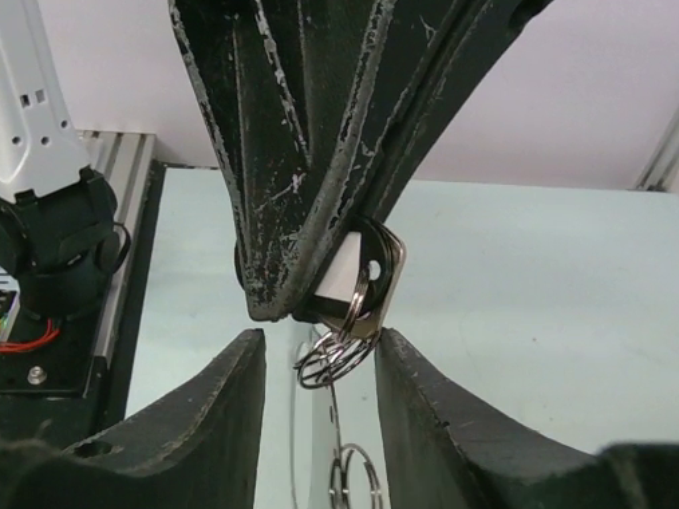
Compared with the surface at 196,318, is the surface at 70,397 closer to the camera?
Yes
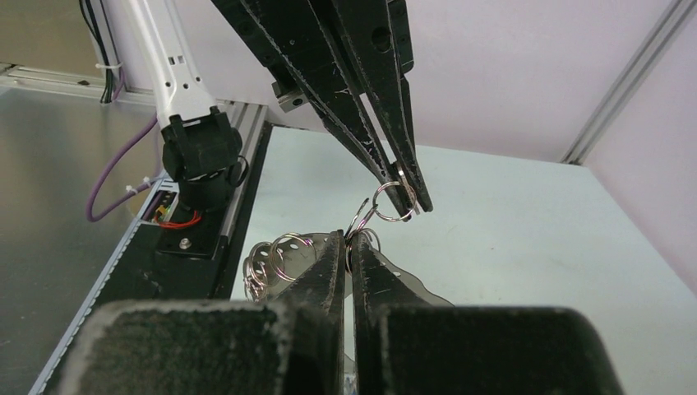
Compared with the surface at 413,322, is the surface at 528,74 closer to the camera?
No
